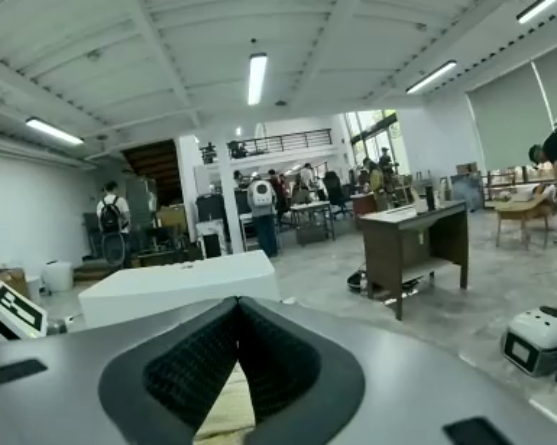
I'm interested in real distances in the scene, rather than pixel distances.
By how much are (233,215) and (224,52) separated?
269.6 cm

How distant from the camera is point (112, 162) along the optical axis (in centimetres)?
396.4

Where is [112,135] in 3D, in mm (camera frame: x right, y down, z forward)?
(-3143, -1621, 3209)

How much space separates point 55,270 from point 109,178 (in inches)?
91.83

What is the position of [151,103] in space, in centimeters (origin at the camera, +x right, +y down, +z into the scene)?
(-195.6, -184.8, 272.5)

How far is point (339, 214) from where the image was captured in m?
4.902

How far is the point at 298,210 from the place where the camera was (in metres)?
4.062

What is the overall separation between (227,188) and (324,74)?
2613mm

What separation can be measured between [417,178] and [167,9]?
5.604m

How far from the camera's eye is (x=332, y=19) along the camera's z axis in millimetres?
1755

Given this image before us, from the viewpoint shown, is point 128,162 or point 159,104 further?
point 128,162

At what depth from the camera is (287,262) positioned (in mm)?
3359

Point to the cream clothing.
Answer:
(223, 412)

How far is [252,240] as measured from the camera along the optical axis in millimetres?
4305

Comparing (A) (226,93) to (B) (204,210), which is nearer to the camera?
(A) (226,93)

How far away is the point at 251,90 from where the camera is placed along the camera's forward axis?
2.589 m

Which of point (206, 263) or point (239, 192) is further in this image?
point (239, 192)

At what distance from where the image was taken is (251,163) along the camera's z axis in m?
4.640
